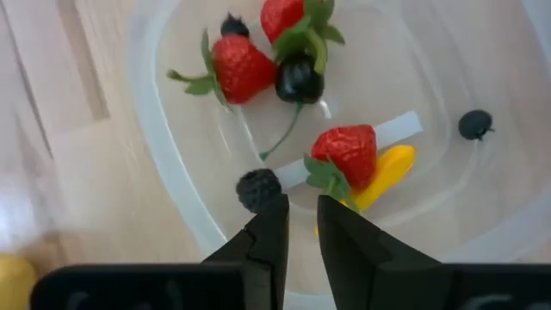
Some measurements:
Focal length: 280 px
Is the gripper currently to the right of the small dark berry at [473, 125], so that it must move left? no
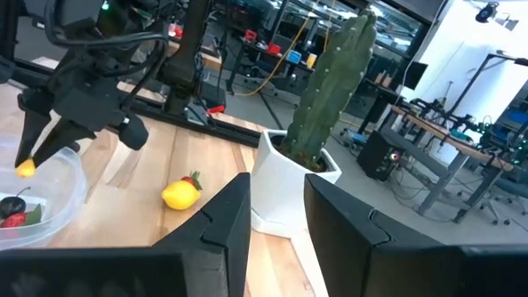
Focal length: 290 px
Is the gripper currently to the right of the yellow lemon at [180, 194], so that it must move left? yes
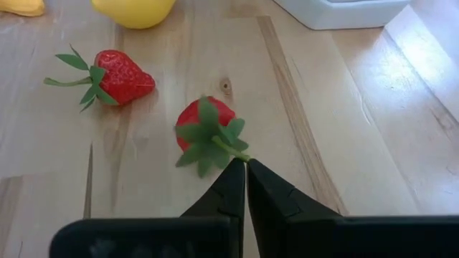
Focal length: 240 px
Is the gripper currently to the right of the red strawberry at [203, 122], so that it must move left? yes
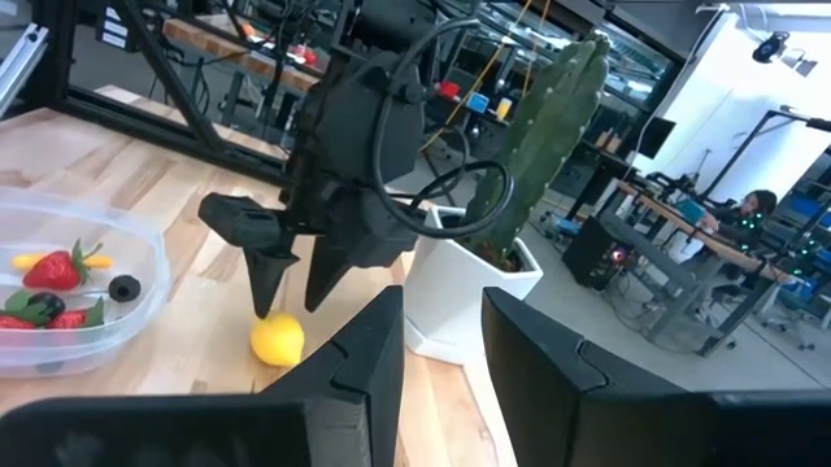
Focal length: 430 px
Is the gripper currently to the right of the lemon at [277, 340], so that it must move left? yes
